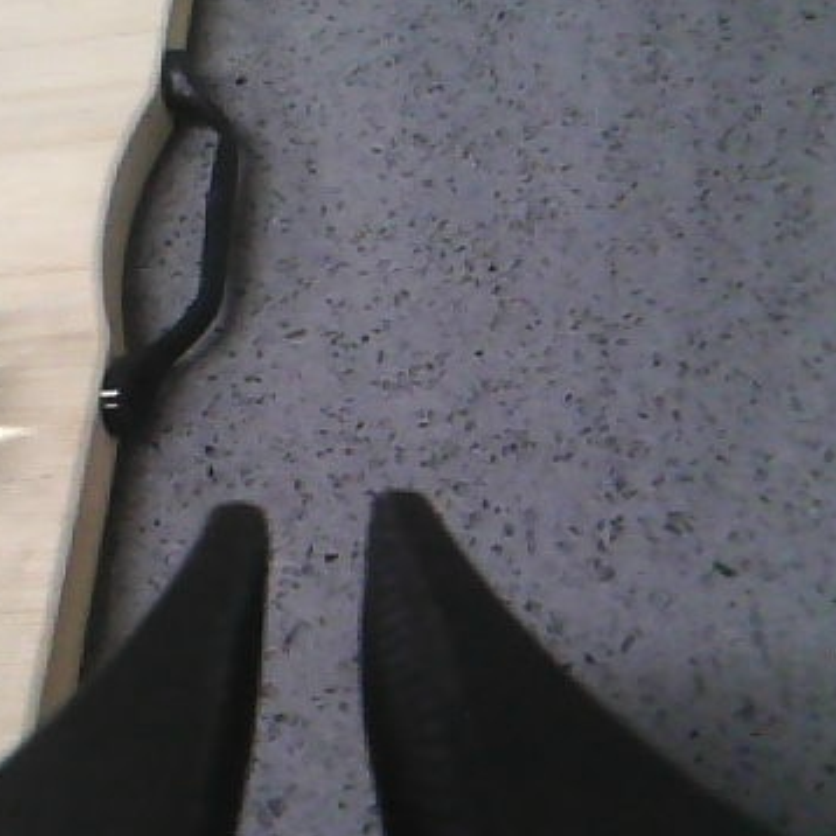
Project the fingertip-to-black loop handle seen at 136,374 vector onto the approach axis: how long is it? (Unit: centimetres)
11.9 cm
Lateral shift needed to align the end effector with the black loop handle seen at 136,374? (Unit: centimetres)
3.9 cm to the left
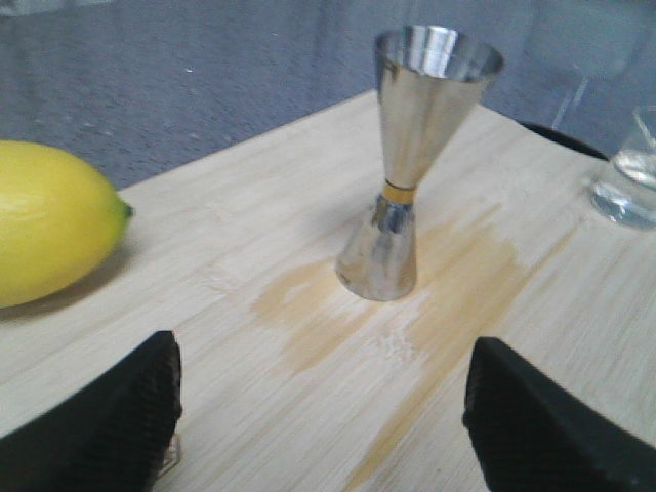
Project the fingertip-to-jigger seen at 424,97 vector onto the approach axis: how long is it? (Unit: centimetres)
7.5 cm
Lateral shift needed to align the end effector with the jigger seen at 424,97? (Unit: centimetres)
3.3 cm to the right
